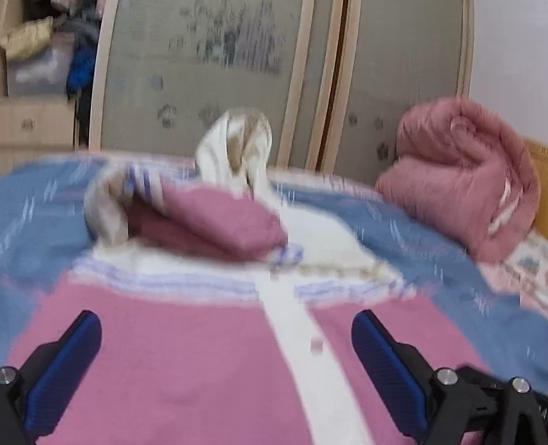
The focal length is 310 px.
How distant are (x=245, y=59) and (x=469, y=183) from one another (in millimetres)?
936

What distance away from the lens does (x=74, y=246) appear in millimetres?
369

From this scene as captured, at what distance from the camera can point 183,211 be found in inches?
16.06

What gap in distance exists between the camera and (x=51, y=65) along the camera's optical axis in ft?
2.93

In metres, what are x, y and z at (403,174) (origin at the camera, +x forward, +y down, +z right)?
(1.123, -0.187, 0.515)

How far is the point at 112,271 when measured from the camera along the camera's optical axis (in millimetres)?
331

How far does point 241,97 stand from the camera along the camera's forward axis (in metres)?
1.14

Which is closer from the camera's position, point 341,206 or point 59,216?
point 59,216

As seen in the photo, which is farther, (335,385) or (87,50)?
(87,50)

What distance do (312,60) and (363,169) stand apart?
1.839 ft

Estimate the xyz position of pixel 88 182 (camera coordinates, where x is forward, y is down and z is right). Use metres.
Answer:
(0.611, -0.095, -0.424)

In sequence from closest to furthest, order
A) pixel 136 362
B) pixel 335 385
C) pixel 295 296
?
pixel 136 362
pixel 335 385
pixel 295 296

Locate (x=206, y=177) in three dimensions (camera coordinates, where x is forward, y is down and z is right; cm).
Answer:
(63.5, -9.7, -14.1)

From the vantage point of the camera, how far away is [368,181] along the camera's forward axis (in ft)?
4.79

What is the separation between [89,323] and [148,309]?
21.5 centimetres

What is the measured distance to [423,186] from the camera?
98.9cm

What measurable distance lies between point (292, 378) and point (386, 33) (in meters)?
1.48

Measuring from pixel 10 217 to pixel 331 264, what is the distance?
1.886 feet

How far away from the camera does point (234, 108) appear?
115.3 cm

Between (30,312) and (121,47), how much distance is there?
1.08 meters

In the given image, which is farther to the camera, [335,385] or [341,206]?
[341,206]

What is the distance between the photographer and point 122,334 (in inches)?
9.42

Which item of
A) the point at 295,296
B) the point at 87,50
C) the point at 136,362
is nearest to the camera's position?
the point at 136,362
